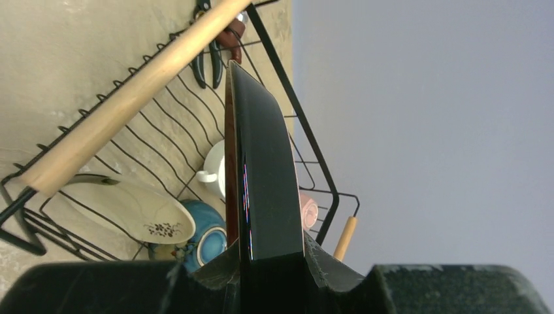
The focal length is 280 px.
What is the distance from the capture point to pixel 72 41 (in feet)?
1.05

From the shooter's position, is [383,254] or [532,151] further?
[383,254]

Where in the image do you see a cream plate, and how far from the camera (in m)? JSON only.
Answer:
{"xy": [124, 205], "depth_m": 0.361}

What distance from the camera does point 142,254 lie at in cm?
41.1

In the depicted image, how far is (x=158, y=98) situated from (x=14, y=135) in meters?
0.17

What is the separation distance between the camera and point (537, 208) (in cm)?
45.8

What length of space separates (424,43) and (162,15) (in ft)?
1.45

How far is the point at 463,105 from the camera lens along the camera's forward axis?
493 mm

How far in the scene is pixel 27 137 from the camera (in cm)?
30.0

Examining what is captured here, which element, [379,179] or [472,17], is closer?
[472,17]

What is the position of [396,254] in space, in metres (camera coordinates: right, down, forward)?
(0.250, 0.205, 0.616)

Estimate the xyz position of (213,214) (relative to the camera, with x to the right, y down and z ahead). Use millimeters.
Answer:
(-107, 84, 446)

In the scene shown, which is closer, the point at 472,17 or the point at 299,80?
the point at 472,17

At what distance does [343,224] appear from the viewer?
2.219 feet

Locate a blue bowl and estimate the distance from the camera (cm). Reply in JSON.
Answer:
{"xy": [202, 239], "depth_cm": 39.5}

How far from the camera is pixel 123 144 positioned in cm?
37.6

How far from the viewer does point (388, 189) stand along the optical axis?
60.0 centimetres

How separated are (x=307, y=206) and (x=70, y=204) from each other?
14.07 inches

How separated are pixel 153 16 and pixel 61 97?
0.544 ft
